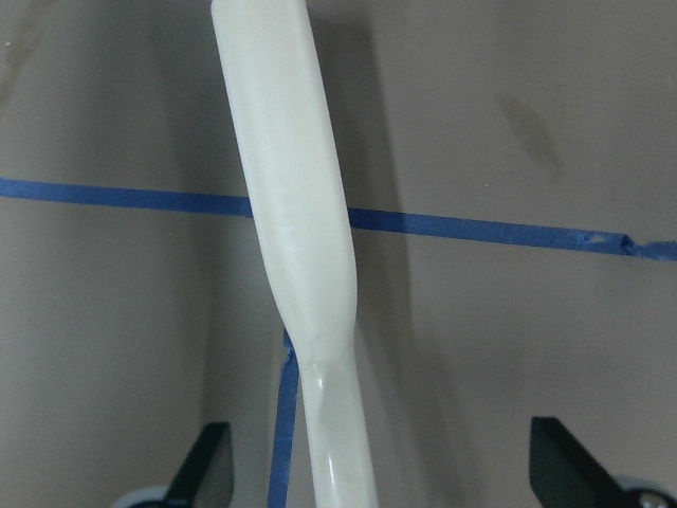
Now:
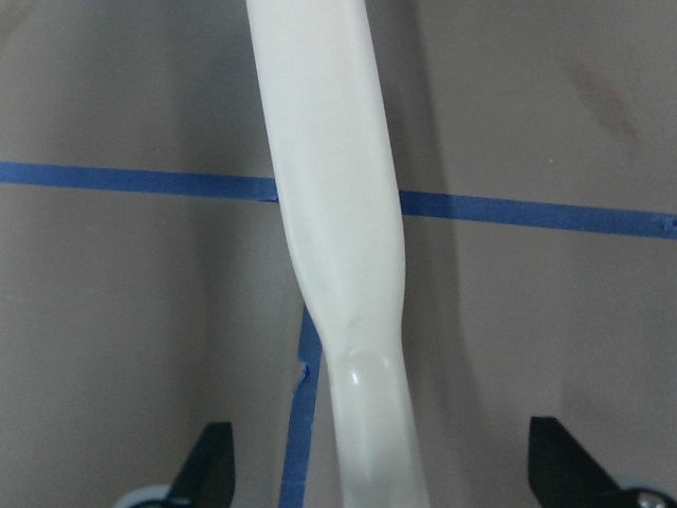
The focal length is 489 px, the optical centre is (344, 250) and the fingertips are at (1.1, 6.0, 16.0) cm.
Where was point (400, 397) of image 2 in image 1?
[354, 402]
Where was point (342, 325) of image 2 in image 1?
[308, 339]
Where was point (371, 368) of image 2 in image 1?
[332, 376]
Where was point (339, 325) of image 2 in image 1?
[306, 339]
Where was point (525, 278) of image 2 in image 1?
[464, 283]
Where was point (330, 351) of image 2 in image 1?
[301, 360]
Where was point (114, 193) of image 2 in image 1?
[125, 209]
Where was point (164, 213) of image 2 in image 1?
[167, 227]
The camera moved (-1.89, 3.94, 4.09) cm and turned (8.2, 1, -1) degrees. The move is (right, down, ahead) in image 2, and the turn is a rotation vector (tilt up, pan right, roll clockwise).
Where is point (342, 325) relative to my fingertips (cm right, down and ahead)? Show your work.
In image 1: (308, 339)
Lens distortion: small
With the camera's turn undone = (308, 339) rotated by (-8.2, -1, 1) degrees = (296, 413)
Parallax in y = 413 - 325 = 88 px
Pixels from centre = 413 - 250 = 163 px
Depth = (focal length * move down - pixels from centre * move ahead) / parallax = (489 * 3.94 - 163 * 4.09) / 88 = (1926.66 - 666.67) / 88 = 1259.99 / 88 = 14.3 cm
Right of the camera = (x - centre x) * depth / focal length = (342 - 344) * 14.3 / 489 = -0.1 cm
Down from the camera = (y - centre y) * depth / focal length = (325 - 250) * 14.3 / 489 = 2.2 cm
Offset = (right, down, depth) - fingertips = (-0.1, 2.2, 14.3) - (1.1, 6.0, 16.0) = (-1.2, -3.8, -1.7) cm
Between the fingers? no
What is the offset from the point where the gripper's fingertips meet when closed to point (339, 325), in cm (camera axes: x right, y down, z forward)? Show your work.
In image 1: (306, 339)
Lens distortion: small
With the camera's turn undone = (306, 339) rotated by (-8.2, -1, 1) degrees = (294, 413)
Parallax in y = 413 - 325 = 88 px
Pixels from centre = 413 - 250 = 163 px
Depth = (focal length * move down - pixels from centre * move ahead) / parallax = (489 * 3.94 - 163 * 4.09) / 88 = (1926.66 - 666.67) / 88 = 1259.99 / 88 = 14.3 cm
Right of the camera = (x - centre x) * depth / focal length = (339 - 344) * 14.3 / 489 = -0.1 cm
Down from the camera = (y - centre y) * depth / focal length = (325 - 250) * 14.3 / 489 = 2.2 cm
Offset = (right, down, depth) - fingertips = (-0.1, 2.2, 14.3) - (1.1, 6.0, 16.0) = (-1.2, -3.8, -1.7) cm
Between the fingers? no
